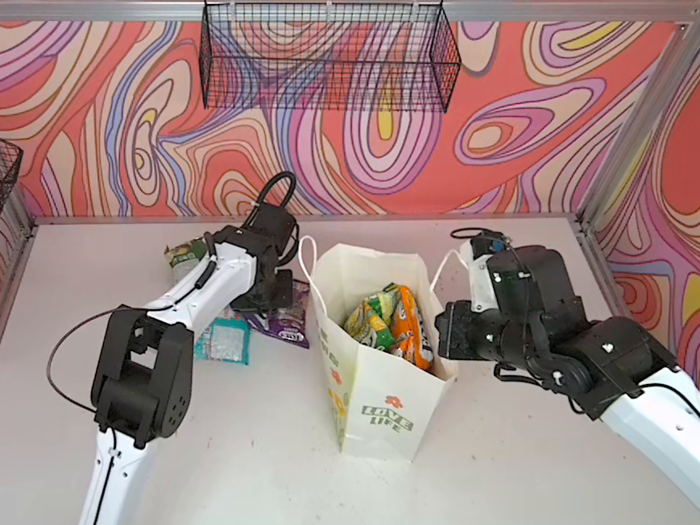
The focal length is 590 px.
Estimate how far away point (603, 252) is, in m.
1.250
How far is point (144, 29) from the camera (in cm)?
97.4
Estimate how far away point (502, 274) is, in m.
0.567
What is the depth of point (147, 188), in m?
1.218
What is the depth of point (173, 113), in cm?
109.5
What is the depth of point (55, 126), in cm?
110.2
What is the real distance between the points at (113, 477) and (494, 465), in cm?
58.2
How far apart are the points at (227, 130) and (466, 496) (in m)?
0.756
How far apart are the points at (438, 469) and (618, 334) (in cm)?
46.9
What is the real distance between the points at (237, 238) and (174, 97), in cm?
41.1
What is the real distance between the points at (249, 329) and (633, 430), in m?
0.646
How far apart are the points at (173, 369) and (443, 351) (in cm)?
29.9
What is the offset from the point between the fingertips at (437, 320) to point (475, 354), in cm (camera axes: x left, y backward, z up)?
-1.7, 9.8, -3.2
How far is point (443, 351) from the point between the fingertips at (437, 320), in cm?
10.7
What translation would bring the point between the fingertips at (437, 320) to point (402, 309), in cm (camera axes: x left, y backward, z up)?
2.4, -10.7, 0.8
